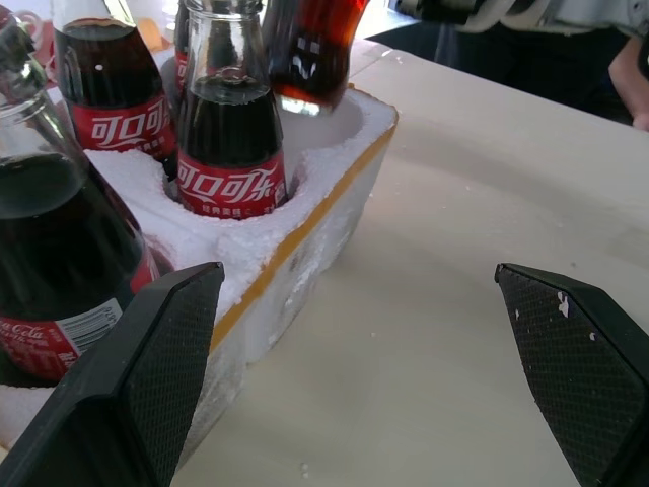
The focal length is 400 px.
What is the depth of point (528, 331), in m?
0.089
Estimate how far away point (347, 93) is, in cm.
26.4
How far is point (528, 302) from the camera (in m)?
0.089
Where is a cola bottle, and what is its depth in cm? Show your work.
Pixel: (109, 76)
Opposite edges: (67, 101), (159, 75)
Size in the image = sqrt((159 - 67)**2 + (101 - 75)**2) = 96 px
Actual size ~ 4.5 cm
Depth = focal length * actual size / size in the image = 400 * 4.5 / 96 = 18.8 cm
